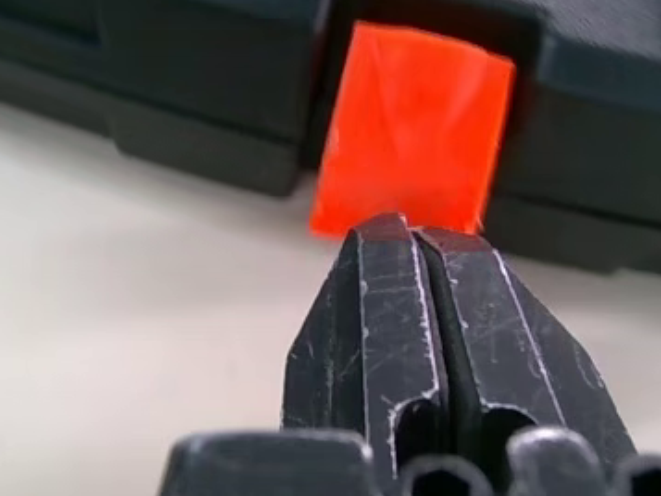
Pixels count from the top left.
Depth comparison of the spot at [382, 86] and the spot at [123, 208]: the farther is the spot at [123, 208].
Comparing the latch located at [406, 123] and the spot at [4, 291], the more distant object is the spot at [4, 291].
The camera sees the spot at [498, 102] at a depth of 11.5 cm.
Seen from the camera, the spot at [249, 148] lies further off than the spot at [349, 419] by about 8.5 cm.
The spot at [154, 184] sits 16.4 cm from the camera.
